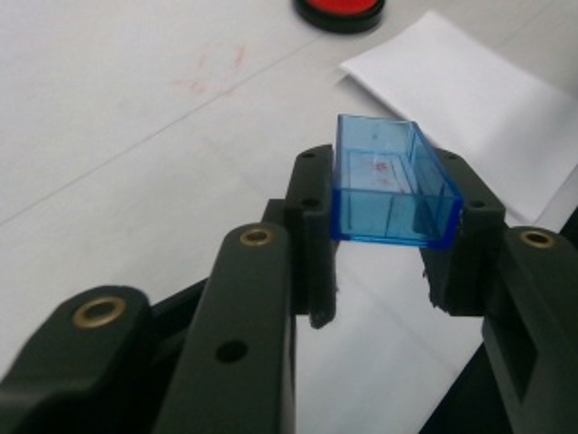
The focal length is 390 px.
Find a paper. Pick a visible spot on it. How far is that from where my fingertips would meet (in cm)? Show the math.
Where the fingertips would meet: at (366, 200), depth ≈ 10.8 cm
Paper: at (490, 113), depth ≈ 25.7 cm
Forward = object depth - fingertip depth = 25.7 - 10.8 = 14.9 cm
Right of the fingertips ≈ 8.8 cm
Down from the fingertips ≈ -6.4 cm
Distance = sqrt(forward^2 + right^2 + down^2) = sqrt(14.9^2 + 8.8^2 + (-6.4)^2) = 18.5 cm
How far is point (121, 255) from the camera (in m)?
0.183
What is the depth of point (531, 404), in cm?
6.6
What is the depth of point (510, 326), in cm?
8.1
